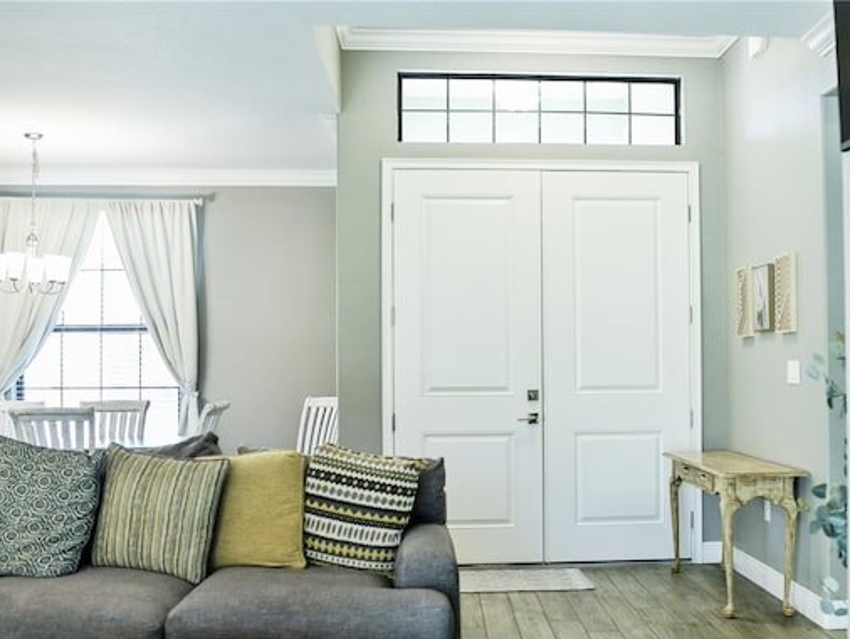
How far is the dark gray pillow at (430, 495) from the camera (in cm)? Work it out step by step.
Edges: (427, 459), (427, 524)
Real span ≈ 24.5 cm
Apparent span = 524 − 459 = 65 px
Focal length ≈ 890 px
Depth = focal length × real span / apparent span = 890 × 24.5 / 65 = 335.5 cm
